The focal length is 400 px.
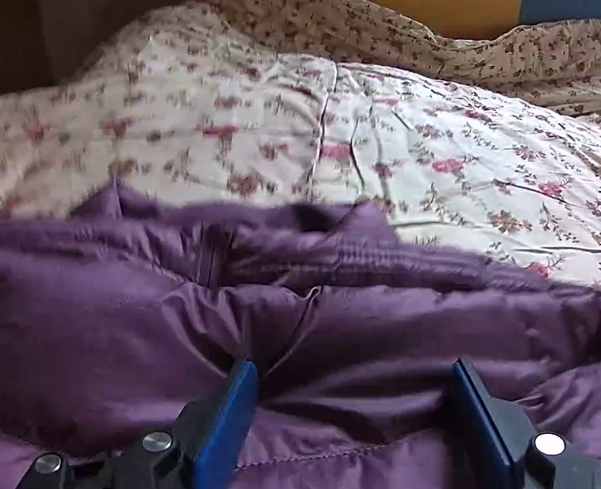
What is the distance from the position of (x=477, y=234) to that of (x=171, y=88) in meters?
0.330

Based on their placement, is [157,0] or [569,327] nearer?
[569,327]

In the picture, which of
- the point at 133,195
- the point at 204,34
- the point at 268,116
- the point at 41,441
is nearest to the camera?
the point at 41,441

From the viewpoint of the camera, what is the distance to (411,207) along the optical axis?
0.891 feet

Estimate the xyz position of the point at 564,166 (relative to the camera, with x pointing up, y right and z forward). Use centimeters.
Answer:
(8.5, 26.4, 33.0)

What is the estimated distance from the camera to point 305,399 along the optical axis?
4.32 inches

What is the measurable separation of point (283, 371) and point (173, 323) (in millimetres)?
37

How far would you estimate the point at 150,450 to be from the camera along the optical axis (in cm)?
6.8

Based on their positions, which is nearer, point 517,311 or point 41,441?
point 41,441

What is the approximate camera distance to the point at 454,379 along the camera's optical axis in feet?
0.332

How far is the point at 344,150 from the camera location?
12.39 inches

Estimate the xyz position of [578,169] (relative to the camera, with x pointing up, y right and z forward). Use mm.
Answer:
(84, 283, 330)

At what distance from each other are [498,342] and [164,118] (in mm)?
328

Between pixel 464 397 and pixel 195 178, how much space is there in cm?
23.9

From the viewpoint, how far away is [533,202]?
286mm

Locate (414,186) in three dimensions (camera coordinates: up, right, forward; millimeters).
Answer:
(45, 86, 289)

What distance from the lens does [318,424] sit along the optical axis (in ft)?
0.345

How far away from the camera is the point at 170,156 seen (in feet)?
0.973

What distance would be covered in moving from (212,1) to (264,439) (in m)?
0.973

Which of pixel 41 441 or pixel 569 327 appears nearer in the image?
pixel 41 441

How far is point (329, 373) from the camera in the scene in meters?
0.115

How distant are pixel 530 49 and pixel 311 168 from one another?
2.734 ft

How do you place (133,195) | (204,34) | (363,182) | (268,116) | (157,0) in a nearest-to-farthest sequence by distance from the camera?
(133,195) < (363,182) < (268,116) < (204,34) < (157,0)
